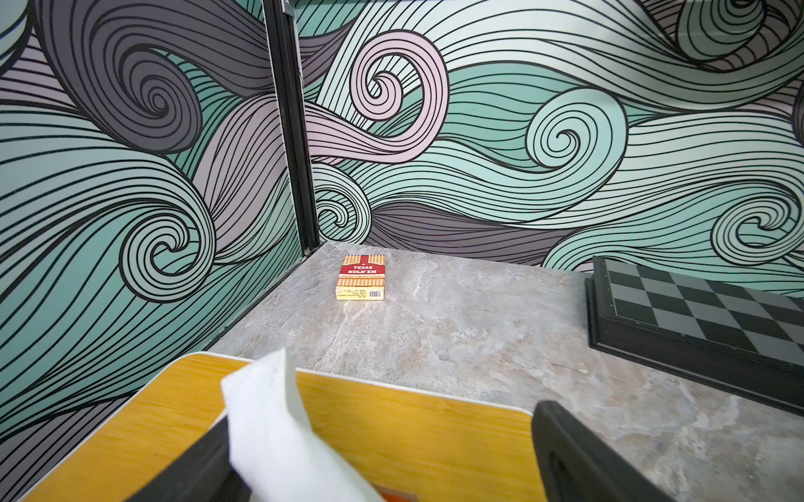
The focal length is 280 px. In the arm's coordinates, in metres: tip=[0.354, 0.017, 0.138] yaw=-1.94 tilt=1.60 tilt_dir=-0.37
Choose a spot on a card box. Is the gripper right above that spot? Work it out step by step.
Card box: pixel (360, 278)
Going straight down, the gripper lands at: (397, 492)
Offset right in the picture ~ -0.050 m
Offset up in the picture ~ 0.281 m
Picture right, in the arm's axes = (cos(yaw), sin(yaw)) = (cos(-1.94), sin(-1.94)) = (-0.361, -0.933)
Picture up, in the arm's axes = (-sin(yaw), cos(yaw)) = (0.933, -0.361)
Move = offset right * picture right + offset up * picture up = -0.050 * (-0.361, -0.933) + 0.281 * (0.933, -0.361) = (0.280, -0.055) m
Target = tip + move = (0.354, 0.017) + (0.280, -0.055) = (0.634, -0.038) m
Length of the move = sqrt(0.280**2 + (-0.055)**2) = 0.285 m
Lined up (within 0.02 m)? 0.285 >= 0.02, so no
